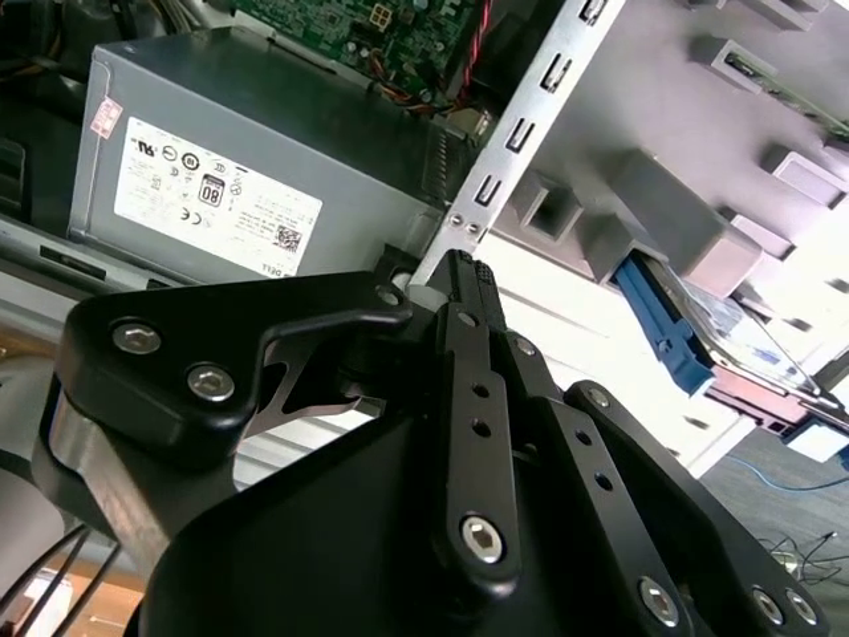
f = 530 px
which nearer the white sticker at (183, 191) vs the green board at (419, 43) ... the white sticker
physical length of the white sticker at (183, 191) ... 7.7 cm
